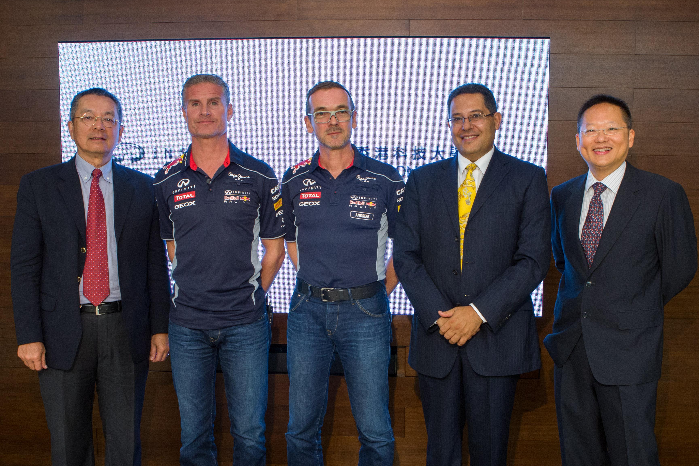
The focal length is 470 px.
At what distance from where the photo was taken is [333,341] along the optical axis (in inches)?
84.3

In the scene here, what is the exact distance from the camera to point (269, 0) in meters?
2.70

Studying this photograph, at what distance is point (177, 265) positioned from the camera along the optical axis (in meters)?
2.14

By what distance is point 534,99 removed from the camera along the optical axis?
8.68 feet

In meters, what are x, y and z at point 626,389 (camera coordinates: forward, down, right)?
(1.89, 0.62, 1.10)

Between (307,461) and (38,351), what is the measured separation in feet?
4.10

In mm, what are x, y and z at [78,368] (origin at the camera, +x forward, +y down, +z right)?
(2030, 577, -1155)

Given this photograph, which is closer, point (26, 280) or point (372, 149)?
point (26, 280)

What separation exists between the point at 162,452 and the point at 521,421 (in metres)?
2.17

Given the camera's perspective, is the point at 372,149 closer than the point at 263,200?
No

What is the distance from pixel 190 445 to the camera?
7.02 ft

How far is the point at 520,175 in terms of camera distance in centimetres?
198

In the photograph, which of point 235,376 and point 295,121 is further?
point 295,121

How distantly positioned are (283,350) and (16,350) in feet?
5.42

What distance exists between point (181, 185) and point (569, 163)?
2074mm

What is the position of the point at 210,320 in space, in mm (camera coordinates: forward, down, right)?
(2075, 383, -605)

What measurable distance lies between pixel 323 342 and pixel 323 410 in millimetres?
342

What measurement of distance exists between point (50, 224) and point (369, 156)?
5.19 ft

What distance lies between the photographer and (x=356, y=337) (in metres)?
2.07

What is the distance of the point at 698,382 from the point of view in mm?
2681

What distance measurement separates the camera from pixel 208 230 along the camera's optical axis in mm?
2088
